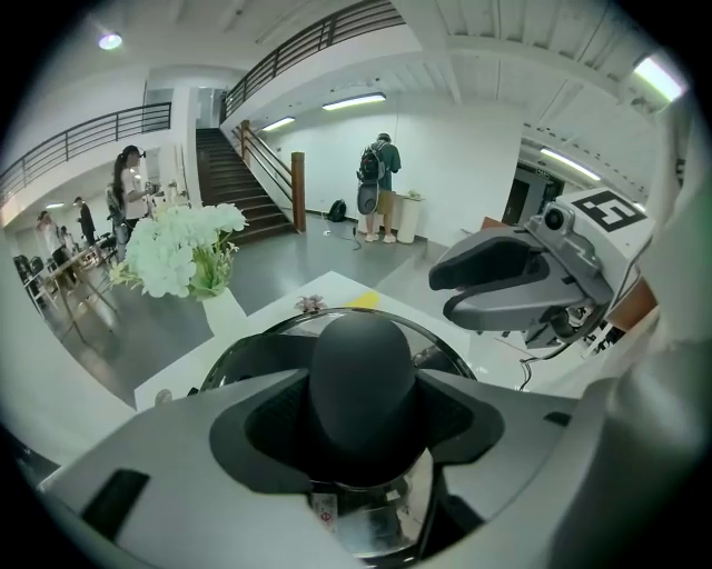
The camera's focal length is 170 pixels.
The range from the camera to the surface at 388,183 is 2.208 meters.
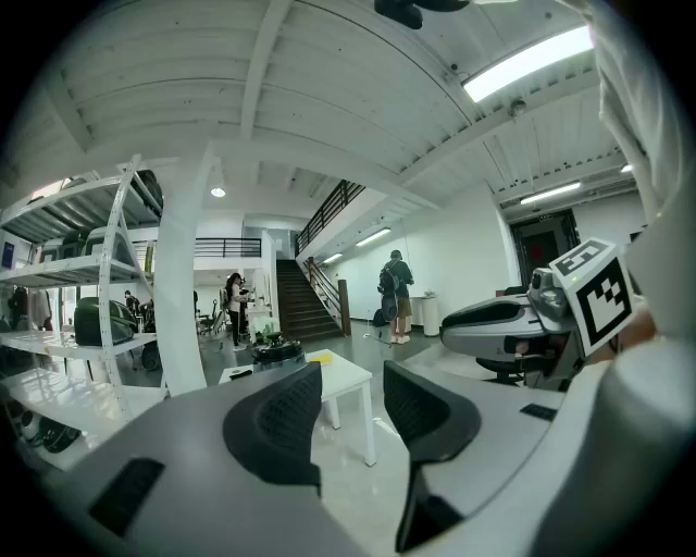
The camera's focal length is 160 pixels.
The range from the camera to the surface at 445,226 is 2.876 meters.
